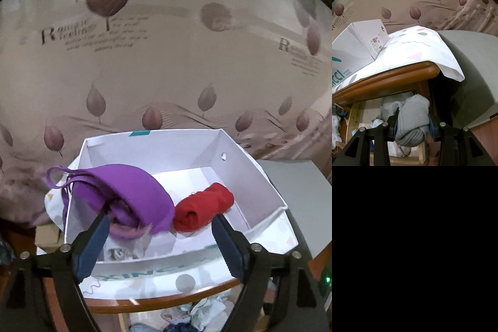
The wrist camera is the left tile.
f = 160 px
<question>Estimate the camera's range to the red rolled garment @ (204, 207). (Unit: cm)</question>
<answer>That's 24 centimetres.</answer>
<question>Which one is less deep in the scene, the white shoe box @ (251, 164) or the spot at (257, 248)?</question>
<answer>The spot at (257, 248) is closer to the camera.</answer>
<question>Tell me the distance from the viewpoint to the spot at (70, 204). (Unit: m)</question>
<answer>0.16 metres.</answer>
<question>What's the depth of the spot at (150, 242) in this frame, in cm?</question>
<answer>Approximately 25 centimetres.</answer>
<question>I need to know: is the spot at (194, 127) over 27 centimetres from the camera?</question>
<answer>yep</answer>
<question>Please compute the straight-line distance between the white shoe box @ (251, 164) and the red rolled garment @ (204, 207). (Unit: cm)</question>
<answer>12 centimetres</answer>
